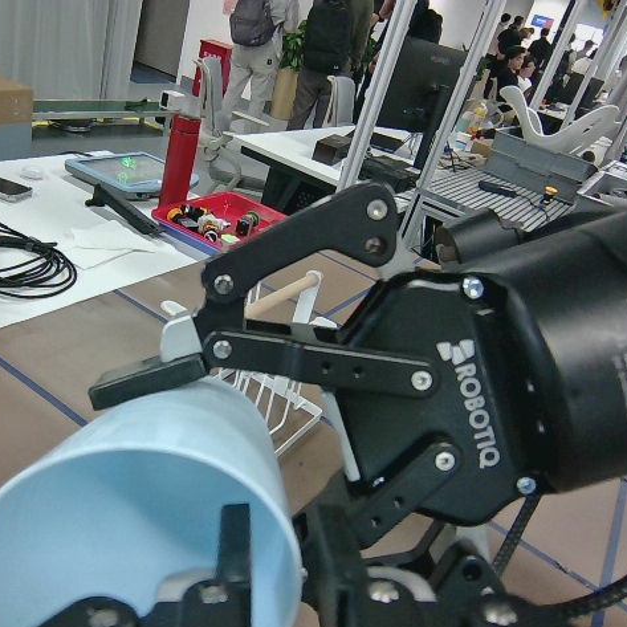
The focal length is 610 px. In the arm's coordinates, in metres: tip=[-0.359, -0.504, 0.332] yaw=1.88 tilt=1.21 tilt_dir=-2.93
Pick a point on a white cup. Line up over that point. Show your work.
White cup: pixel (114, 516)
Spot straight below the gripper: (285, 561)
Error right in the picture: about -0.048 m
Error up in the picture: about 0.032 m
Picture right, in the arm's axes = (cos(yaw), sin(yaw)) = (cos(1.88), sin(1.88)) = (-0.304, 0.953)
Picture up, in the arm's axes = (-sin(yaw), cos(yaw)) = (-0.953, -0.304)
Move = error right * picture right + error up * picture up = -0.048 * (-0.304, 0.953) + 0.032 * (-0.953, -0.304) = (-0.016, -0.055) m
New position = tip + move = (-0.359, -0.504) + (-0.016, -0.055) = (-0.375, -0.559) m
Length of the move = sqrt((-0.016)^2 + (-0.055)^2) = 0.057 m
Lined up before the move (within 0.02 m)? 0.057 >= 0.02, so no
